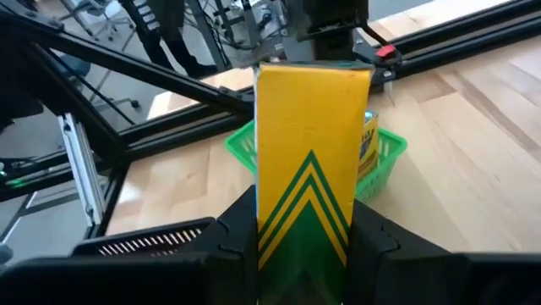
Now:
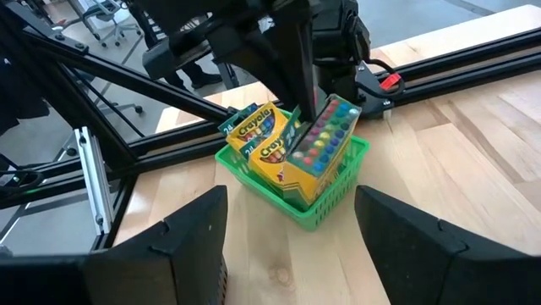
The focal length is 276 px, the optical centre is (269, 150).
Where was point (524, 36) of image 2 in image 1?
out of view
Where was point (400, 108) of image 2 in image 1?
[402, 80]
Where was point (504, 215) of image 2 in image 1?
[519, 185]
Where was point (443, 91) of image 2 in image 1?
[446, 60]
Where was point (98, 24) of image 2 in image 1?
[89, 19]
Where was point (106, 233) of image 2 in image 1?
[97, 224]
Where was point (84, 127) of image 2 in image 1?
[67, 114]
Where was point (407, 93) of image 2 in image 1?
[409, 63]
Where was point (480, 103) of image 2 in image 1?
[487, 70]
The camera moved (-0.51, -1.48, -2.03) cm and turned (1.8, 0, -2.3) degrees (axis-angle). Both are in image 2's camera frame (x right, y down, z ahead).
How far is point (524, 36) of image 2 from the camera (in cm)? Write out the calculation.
Same point in image 1: out of view, so can't triangulate
Depth by eye: about 40.8 cm
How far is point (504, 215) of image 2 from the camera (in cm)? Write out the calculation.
Same point in image 1: (519, 185)
Lens distortion: small
Corrected for the turn = (519, 185) rotated by (-1.8, 0, 2.3) degrees = (518, 204)
Shift in x = 518 - 504 = 14 px
Pixels from centre = 518 - 269 = 249 px
Depth = (focal length * move right - pixels from centre * move ahead) / shift = (276 * (-0.51) - 249 * (-2.03)) / 14 = (-140.76 - (-505.47)) / 14 = 364.71 / 14 = 26.1 cm
